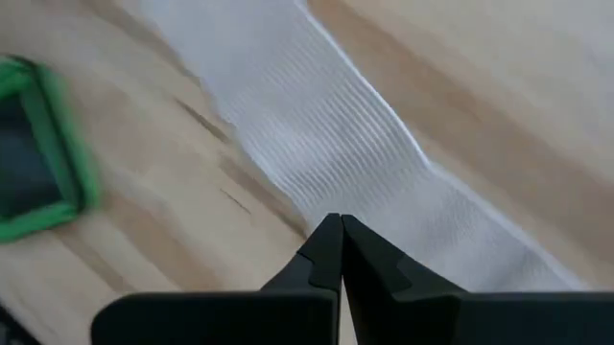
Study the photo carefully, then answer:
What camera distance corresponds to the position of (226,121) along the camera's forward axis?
18.9 cm

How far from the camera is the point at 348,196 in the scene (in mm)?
174

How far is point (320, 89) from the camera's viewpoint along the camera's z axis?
17.1 cm

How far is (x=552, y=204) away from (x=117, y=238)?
0.887 feet

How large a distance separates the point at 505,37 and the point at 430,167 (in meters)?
0.069

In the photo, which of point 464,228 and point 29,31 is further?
point 29,31

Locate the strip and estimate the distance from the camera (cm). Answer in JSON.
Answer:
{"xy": [335, 134], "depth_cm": 17.2}

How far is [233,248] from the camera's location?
200 millimetres

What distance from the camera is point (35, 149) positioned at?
22.6 centimetres

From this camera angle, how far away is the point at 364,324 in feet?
0.249

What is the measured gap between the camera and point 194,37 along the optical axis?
18.7cm

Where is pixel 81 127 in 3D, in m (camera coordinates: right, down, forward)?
(-0.165, -0.033, 0.221)

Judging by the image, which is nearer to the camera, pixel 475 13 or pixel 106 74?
pixel 475 13

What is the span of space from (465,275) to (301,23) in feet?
0.527

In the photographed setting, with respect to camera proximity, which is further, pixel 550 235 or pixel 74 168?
pixel 74 168

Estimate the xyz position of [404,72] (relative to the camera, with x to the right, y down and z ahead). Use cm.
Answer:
(4.7, -5.2, 15.8)

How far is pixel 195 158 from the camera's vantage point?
199 mm

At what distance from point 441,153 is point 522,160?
37 mm
